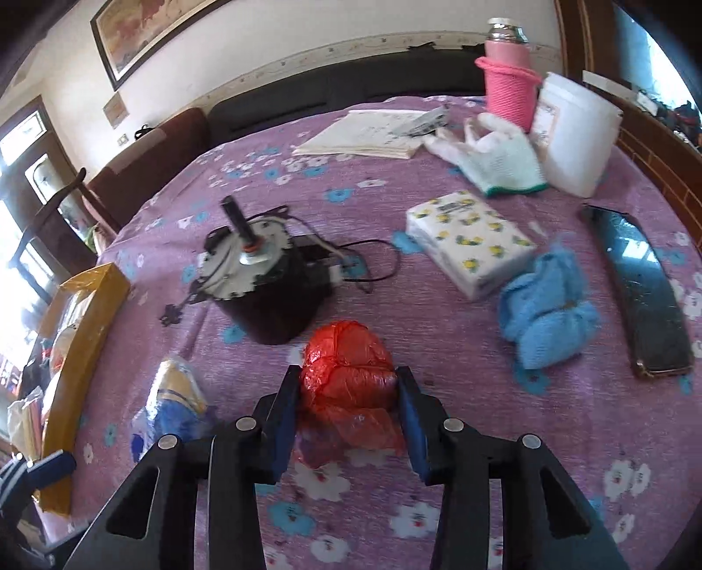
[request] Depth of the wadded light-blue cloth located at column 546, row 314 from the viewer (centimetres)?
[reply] approximately 9.6 cm
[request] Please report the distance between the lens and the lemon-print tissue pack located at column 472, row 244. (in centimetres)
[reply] approximately 13.8 cm
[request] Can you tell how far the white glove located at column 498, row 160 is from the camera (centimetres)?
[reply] approximately 18.4 cm
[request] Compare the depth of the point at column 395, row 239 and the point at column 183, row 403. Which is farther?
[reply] the point at column 395, row 239
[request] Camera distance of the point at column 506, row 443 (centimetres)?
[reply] approximately 6.8 cm
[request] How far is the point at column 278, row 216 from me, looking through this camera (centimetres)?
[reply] approximately 14.9 cm
